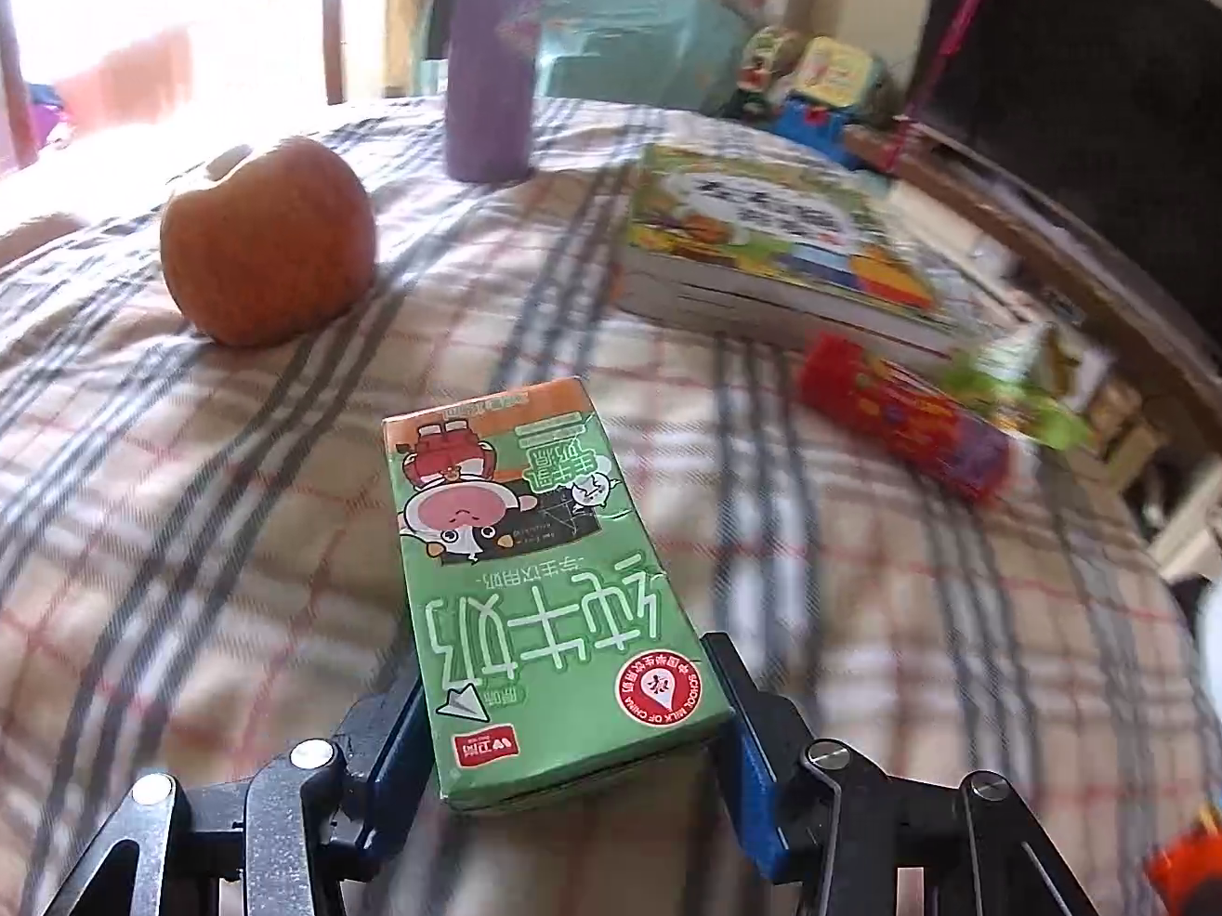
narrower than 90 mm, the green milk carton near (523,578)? Yes
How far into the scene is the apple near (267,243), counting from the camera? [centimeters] Somewhere near 17.0 cm.
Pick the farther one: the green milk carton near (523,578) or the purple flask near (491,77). Farther: the purple flask
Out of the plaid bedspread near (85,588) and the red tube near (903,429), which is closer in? The plaid bedspread, I think.
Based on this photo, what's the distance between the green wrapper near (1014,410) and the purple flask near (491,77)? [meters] Best guess: 0.333 m.
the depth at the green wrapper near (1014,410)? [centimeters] 19.0 cm or so.
